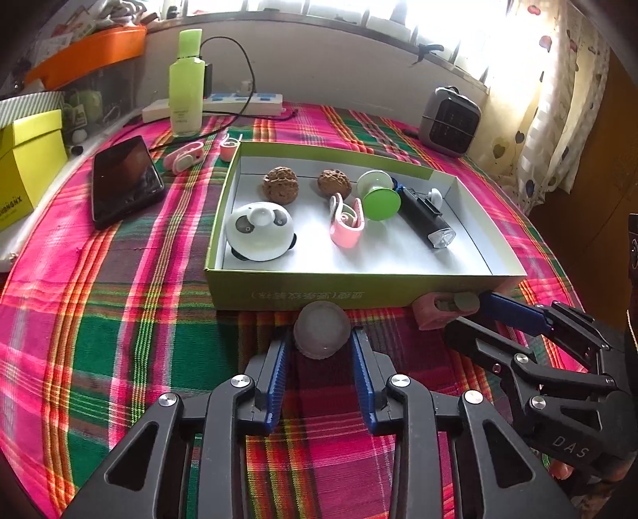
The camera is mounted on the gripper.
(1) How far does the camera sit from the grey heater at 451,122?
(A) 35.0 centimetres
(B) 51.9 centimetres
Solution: (A) 35.0 centimetres
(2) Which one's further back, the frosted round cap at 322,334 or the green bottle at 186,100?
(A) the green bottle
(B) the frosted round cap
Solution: (A) the green bottle
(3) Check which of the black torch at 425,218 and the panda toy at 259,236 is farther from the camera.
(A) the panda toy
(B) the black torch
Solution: (B) the black torch
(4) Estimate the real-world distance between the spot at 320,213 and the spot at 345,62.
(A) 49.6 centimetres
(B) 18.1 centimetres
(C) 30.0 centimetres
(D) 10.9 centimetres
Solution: (A) 49.6 centimetres
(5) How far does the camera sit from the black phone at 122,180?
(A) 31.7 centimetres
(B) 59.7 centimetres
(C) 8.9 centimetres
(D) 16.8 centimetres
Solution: (D) 16.8 centimetres
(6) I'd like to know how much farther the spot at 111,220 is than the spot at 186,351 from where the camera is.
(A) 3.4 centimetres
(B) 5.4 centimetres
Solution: (A) 3.4 centimetres
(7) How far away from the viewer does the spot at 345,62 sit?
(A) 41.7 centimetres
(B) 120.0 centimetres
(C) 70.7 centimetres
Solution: (A) 41.7 centimetres
